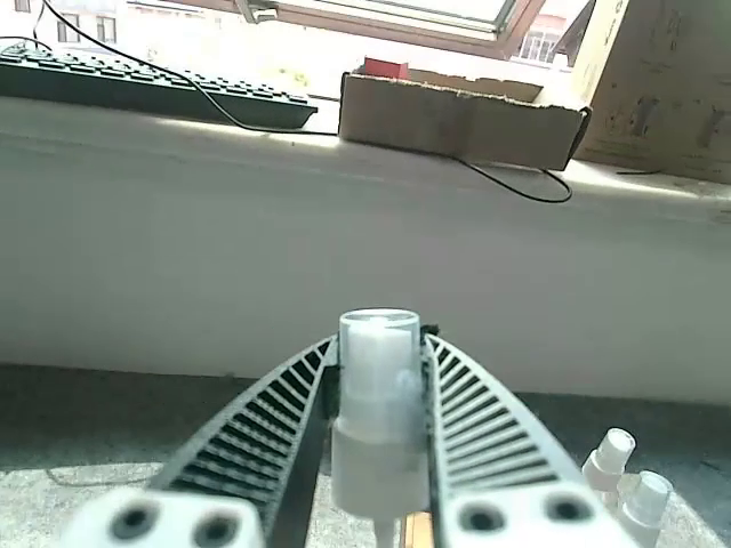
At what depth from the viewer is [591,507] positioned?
7.6cm

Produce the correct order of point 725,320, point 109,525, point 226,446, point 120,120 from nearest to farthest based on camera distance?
point 109,525 < point 226,446 < point 120,120 < point 725,320

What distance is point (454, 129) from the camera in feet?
1.27

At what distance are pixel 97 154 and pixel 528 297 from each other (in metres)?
0.41

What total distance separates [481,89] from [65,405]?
1.561 feet

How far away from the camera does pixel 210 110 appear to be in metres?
0.39

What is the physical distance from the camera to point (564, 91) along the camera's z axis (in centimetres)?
45.4

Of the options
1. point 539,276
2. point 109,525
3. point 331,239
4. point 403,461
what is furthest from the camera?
point 539,276

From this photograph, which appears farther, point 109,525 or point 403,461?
point 403,461

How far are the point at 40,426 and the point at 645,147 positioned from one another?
59.4cm

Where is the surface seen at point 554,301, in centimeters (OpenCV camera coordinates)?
(19.3, 3.0, 52.8)

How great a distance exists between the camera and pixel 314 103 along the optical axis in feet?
1.33

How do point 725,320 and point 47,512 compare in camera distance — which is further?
point 725,320

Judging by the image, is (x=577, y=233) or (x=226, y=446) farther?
(x=577, y=233)

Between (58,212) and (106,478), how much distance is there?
0.22 meters

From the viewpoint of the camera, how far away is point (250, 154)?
388 mm

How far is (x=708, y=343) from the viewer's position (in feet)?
1.89

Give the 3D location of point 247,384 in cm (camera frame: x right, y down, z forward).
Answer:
(-12.0, 11.4, 52.6)

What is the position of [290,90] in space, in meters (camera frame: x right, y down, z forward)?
(-0.061, -0.149, 0.424)

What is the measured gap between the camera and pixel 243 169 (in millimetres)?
428

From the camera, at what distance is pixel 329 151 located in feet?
1.28

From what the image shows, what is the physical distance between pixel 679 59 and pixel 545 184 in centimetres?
18.1

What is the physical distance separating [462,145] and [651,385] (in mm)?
401
